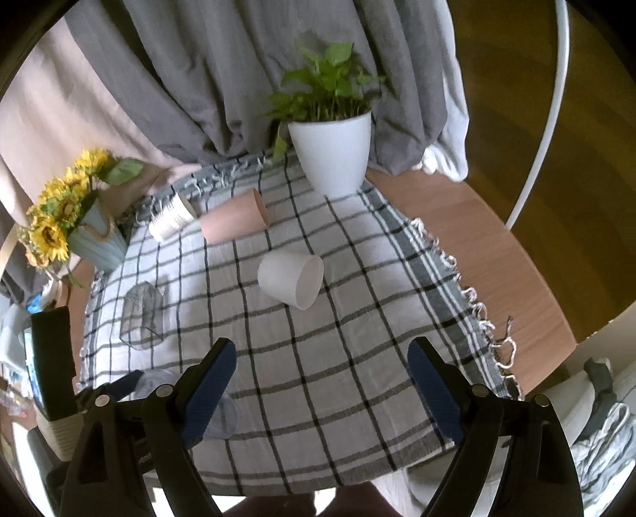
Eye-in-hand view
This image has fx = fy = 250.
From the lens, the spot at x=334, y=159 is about 361 millimetres away.
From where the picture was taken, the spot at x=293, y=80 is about 251 millimetres away.
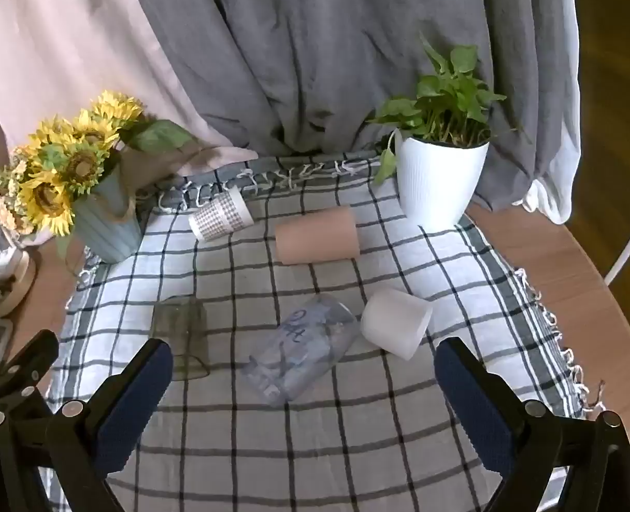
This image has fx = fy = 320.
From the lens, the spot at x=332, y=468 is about 265 millimetres away.
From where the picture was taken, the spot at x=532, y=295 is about 372 millimetres away.
